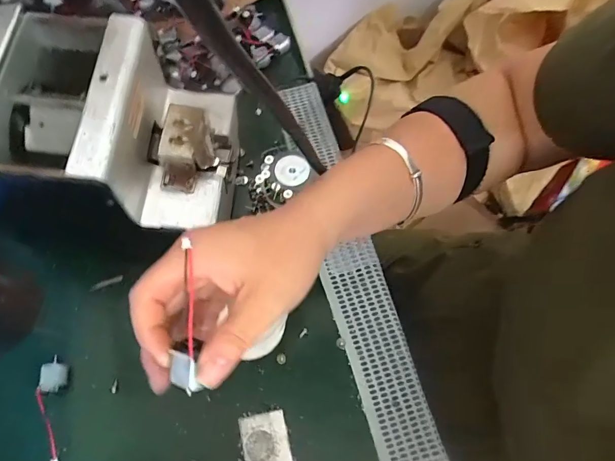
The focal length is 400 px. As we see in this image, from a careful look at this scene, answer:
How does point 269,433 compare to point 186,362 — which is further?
point 269,433

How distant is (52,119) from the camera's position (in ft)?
0.810

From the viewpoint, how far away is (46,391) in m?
0.279

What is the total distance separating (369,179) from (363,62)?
763 millimetres

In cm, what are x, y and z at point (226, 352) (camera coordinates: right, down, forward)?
(-4.0, 6.0, 18.8)

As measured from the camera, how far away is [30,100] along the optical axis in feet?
0.801

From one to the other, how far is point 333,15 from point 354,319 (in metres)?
0.877

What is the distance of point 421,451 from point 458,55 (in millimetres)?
874

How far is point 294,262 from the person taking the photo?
20.9cm

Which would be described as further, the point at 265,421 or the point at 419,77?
the point at 419,77

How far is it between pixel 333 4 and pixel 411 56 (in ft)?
0.705

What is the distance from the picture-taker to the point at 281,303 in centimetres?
19.9

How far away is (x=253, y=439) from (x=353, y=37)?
0.814 meters

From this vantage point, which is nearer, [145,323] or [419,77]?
[145,323]

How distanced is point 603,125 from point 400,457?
10.19 inches

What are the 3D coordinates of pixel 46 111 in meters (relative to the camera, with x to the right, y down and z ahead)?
(-0.171, -0.078, 0.247)

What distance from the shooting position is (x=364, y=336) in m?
0.334

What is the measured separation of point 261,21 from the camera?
43.1 cm

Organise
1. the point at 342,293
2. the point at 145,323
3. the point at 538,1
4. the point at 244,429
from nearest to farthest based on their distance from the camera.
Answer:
the point at 145,323 < the point at 244,429 < the point at 342,293 < the point at 538,1

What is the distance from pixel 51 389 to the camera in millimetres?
280

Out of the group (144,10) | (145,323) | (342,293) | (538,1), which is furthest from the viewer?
(538,1)

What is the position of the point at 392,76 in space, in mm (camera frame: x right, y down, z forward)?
(194, -358, 975)

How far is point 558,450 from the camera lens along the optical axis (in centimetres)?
21.4
